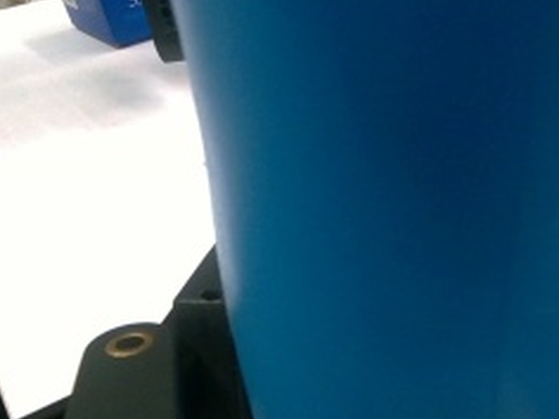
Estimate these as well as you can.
What's the camera's distance to the bottle at x=458, y=173? -> About 4.5 centimeters
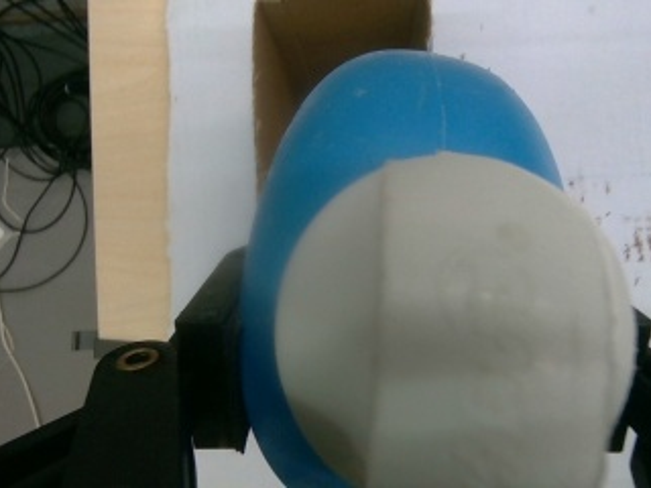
What's the camera's distance to point x=9, y=421? -> About 112.9 centimeters
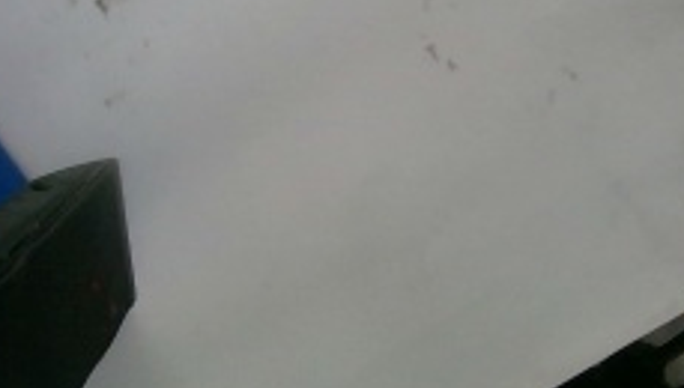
What's the camera's distance to point x=231, y=34? -> About 27.2 centimeters
